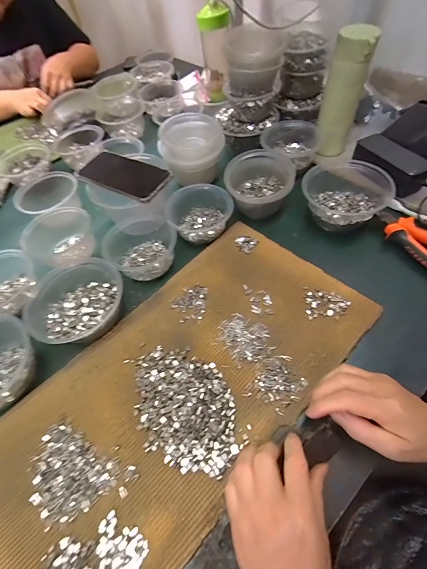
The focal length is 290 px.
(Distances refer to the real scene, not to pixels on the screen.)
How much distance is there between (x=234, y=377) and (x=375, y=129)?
1.983 feet

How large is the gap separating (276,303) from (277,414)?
0.15 m

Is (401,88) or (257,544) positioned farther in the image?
(401,88)

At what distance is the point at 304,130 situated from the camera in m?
0.57

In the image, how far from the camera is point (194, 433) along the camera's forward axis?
0.32 meters

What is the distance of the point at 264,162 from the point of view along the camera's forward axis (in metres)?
0.51

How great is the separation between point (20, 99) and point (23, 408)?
30.81 inches

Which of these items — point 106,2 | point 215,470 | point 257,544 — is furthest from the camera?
point 106,2

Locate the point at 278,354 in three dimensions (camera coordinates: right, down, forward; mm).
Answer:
(84, 91, 372)

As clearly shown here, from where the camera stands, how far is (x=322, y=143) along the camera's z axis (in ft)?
1.87

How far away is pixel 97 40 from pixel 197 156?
1.37 meters

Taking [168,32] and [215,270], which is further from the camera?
[168,32]

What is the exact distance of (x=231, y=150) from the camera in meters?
0.62

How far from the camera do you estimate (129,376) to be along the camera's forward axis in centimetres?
37.9

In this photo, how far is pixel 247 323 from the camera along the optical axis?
1.324 feet

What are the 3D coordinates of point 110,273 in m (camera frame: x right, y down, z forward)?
(-0.154, -0.016, 0.428)

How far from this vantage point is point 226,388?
0.35 m

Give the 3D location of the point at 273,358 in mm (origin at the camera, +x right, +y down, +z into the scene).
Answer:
(78, 95, 369)

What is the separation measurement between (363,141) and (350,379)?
17.28 inches

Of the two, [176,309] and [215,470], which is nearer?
[215,470]

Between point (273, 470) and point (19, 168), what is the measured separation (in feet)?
2.42

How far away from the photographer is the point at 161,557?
275mm

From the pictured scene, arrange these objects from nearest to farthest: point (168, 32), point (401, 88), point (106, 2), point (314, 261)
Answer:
point (314, 261) → point (401, 88) → point (168, 32) → point (106, 2)
